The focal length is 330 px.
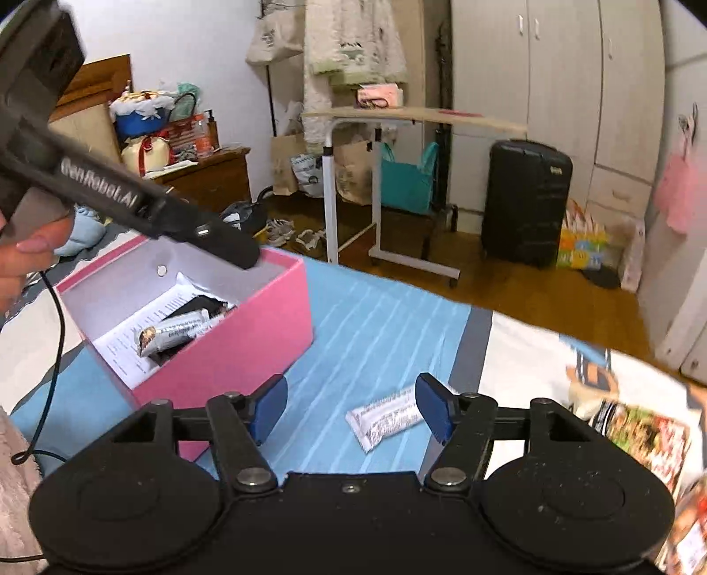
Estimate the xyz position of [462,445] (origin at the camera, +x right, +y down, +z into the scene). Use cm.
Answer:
(2.6, 3.1, 6.8)

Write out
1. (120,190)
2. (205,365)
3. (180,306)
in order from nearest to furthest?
1. (120,190)
2. (205,365)
3. (180,306)

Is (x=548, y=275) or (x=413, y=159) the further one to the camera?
(x=413, y=159)

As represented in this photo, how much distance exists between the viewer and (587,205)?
1.196 meters

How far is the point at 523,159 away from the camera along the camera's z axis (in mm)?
1059

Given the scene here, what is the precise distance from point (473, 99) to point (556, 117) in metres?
0.384

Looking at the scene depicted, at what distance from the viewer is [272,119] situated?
5.195 feet

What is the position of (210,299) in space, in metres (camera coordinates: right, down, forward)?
(-0.200, -0.013, 0.445)

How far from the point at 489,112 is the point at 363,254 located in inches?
33.98

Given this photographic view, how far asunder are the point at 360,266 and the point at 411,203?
14.46 inches

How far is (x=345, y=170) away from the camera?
1385 mm

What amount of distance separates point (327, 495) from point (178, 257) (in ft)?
1.652

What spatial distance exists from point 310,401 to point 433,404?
222 mm

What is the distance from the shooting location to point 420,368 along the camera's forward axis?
0.343 meters

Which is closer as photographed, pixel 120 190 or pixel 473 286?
pixel 120 190

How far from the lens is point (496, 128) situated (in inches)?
23.01

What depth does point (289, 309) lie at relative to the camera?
1.054 feet

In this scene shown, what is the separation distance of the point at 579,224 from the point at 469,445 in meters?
1.581

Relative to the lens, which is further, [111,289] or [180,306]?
[180,306]

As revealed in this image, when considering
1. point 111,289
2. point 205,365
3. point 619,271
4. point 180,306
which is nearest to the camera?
point 205,365

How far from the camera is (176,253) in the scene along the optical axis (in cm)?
46.1

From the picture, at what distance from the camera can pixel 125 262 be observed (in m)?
0.393

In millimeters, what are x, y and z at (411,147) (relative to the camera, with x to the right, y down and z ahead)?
(312, -811, 1513)
